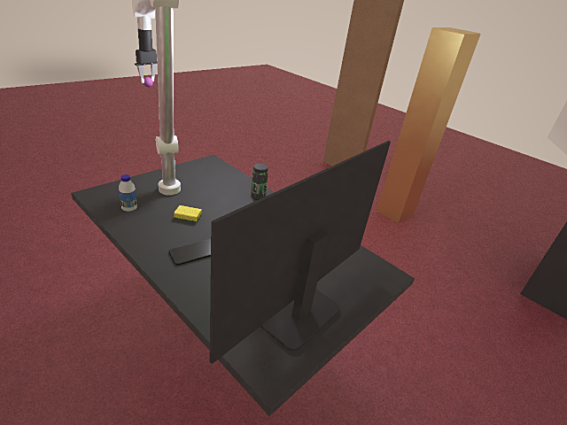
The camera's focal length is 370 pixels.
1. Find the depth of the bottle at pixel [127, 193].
around 131 cm
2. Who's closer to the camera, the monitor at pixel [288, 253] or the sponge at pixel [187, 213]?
the monitor
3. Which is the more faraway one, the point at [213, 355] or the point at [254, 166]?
the point at [254, 166]
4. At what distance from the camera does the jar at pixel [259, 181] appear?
around 146 cm
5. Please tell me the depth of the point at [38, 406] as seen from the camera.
around 149 cm
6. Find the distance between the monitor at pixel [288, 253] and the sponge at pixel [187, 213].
around 62 cm
